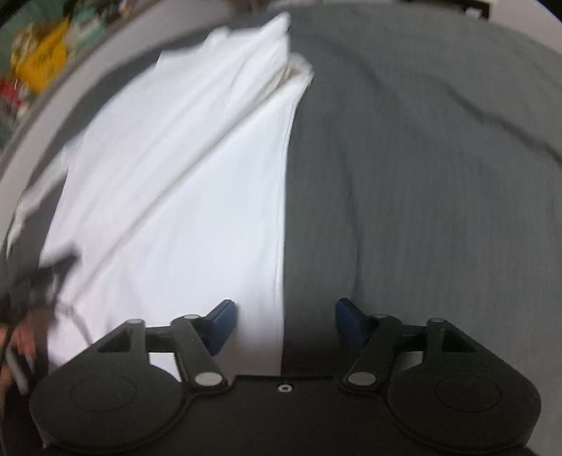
* **depth to the shirt at pixel [183, 182]:** 237 millimeters.
* **the bare sheet at pixel [421, 175] depth (from camera):** 171 millimeters.
* **point [329, 270] distance from viewpoint:** 171 millimeters.
* **d_depth(point [355, 237], point [432, 368]):** 119 millimeters.
* **point [456, 222] depth (from camera):** 152 millimeters.
* **point [248, 340] depth (from camera):** 170 millimeters.
* **the shirt at pixel [183, 182] → the bare sheet at pixel [421, 175] length:** 211 millimeters.
